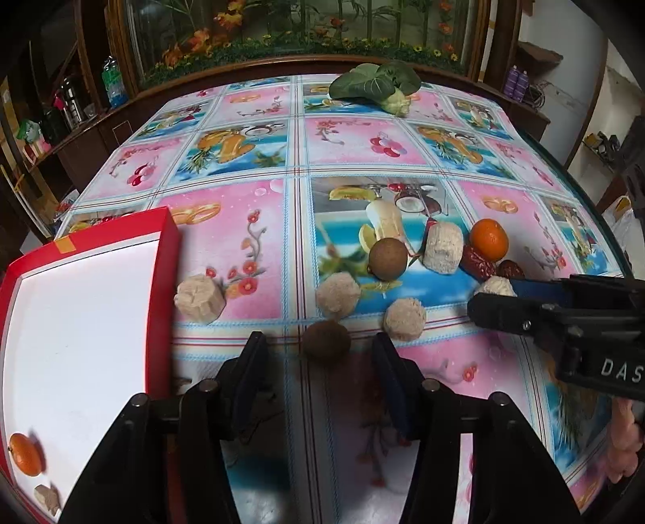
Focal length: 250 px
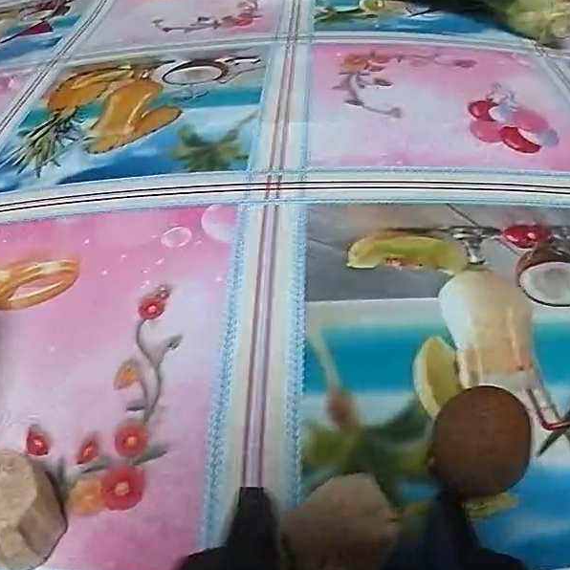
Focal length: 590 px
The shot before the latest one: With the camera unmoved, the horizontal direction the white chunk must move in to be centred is left.
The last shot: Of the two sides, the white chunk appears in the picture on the left.
